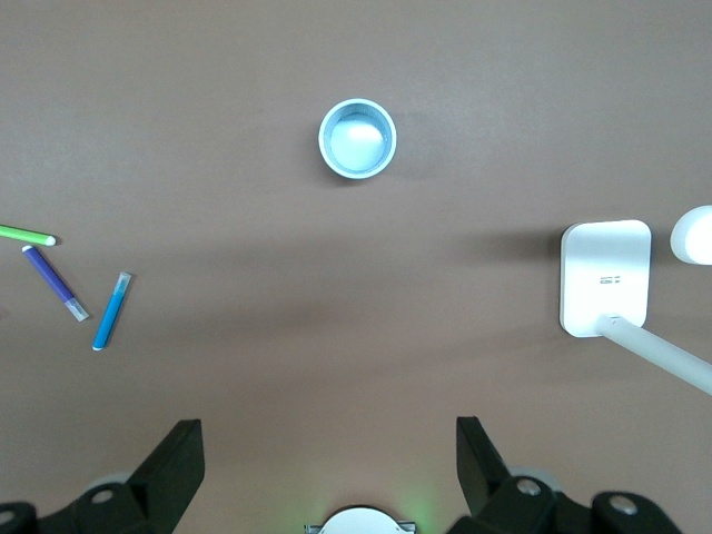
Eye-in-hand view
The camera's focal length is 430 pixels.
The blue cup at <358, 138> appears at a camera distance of 58.2cm.
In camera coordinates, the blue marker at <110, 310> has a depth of 64.0cm.
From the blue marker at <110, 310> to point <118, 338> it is 4.9cm.
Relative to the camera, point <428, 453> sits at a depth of 68.9cm.
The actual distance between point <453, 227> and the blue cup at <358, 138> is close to 18.1cm.
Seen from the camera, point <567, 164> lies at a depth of 59.2cm.
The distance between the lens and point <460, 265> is 62.5cm.
